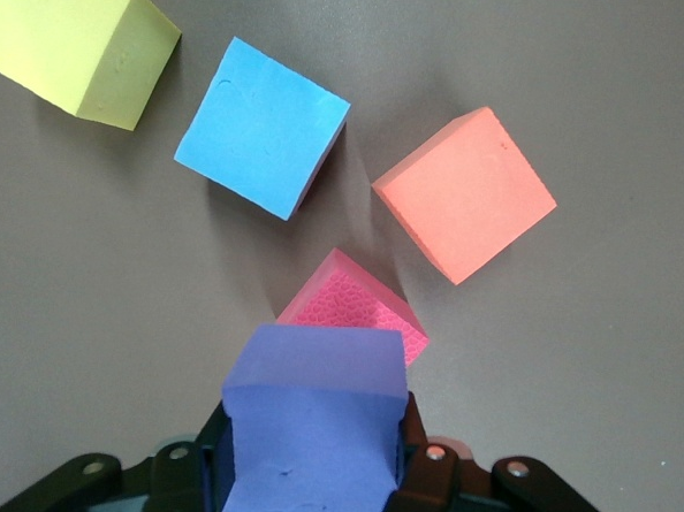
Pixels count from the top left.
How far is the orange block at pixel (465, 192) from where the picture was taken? It's roughly 20.9cm from the lens.
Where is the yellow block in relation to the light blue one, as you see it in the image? The yellow block is to the left of the light blue one.
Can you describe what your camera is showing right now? Several brightly coloured blocks are on a plain grey surface, with one of them held between the dark jaws of my gripper.
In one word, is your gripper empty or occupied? Occupied
